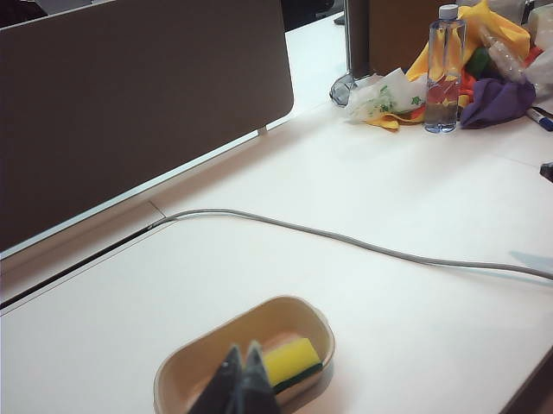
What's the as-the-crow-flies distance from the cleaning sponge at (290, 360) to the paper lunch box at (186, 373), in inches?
About 5.0 inches, straight-line.
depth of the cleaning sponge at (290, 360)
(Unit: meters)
Depth: 0.383 meters.
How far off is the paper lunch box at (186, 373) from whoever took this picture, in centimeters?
It's about 43.2 centimeters away.
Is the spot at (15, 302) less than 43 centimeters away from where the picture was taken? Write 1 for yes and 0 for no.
0
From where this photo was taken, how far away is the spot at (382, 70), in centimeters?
Estimated at 100.3 centimeters.
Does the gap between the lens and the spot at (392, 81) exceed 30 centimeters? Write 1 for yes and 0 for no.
1
